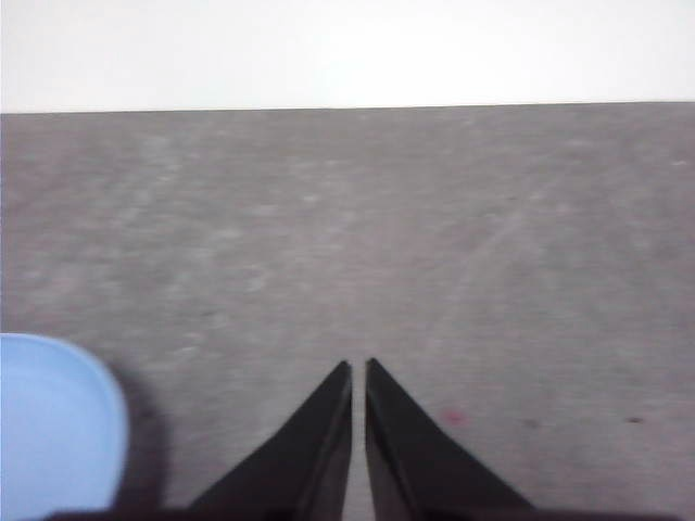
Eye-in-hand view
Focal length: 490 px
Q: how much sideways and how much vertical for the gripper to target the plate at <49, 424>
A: Left: 0.154 metres, down: 0.094 metres
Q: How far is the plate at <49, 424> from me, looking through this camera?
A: About 0.245 metres
